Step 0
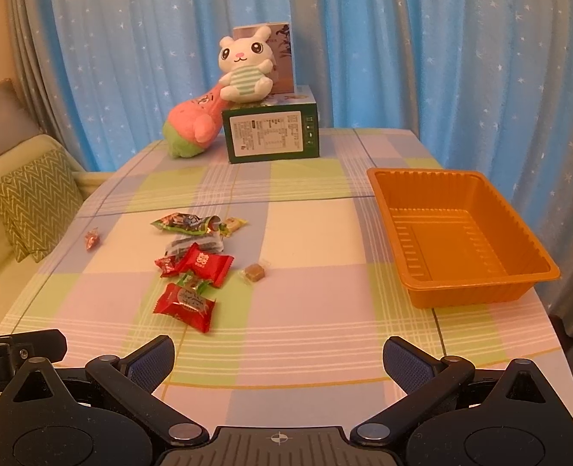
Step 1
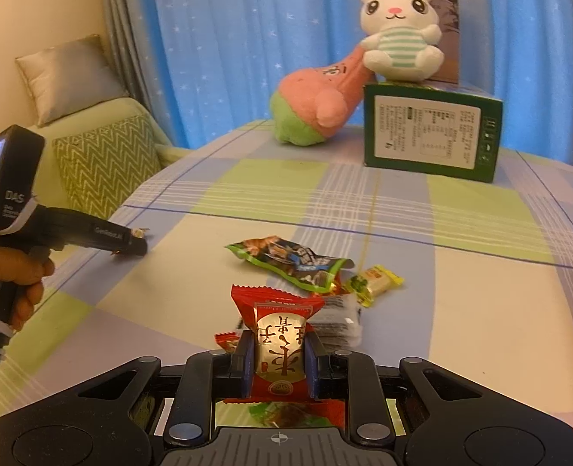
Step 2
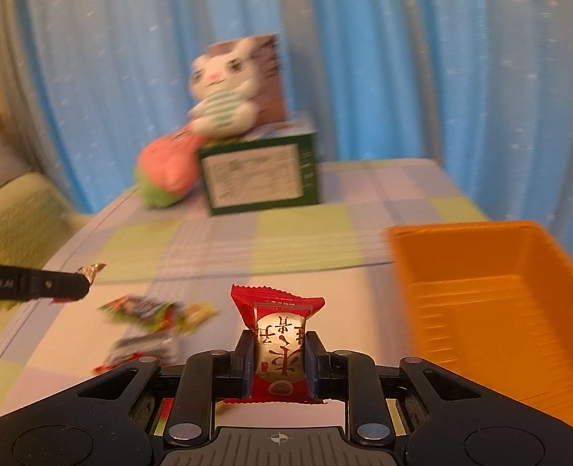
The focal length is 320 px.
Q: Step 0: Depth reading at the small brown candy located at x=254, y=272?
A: 405 mm
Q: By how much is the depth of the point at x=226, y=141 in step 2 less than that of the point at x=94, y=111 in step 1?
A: 543 mm
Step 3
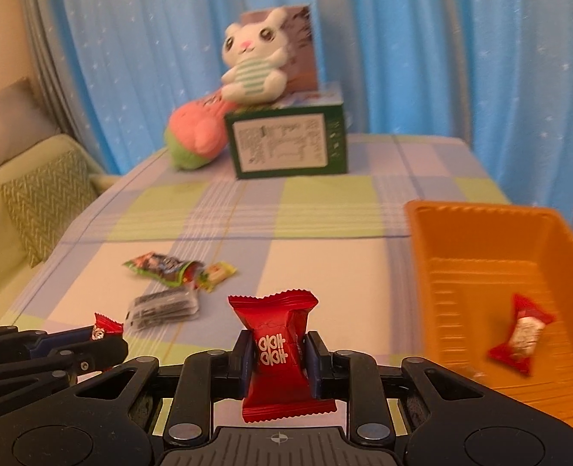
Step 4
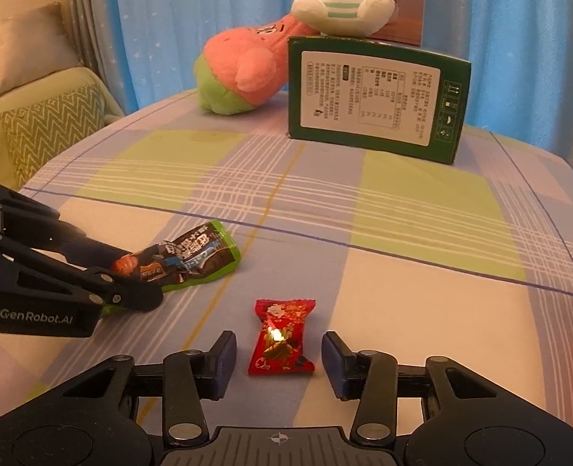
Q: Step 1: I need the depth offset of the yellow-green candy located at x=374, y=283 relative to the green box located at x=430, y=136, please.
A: -153 mm
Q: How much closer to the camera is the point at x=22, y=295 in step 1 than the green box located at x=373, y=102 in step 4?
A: 138 mm
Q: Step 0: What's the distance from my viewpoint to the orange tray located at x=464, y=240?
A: 437 mm
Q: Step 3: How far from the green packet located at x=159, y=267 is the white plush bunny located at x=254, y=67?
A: 359 mm
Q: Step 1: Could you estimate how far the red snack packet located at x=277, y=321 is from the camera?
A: 127 mm
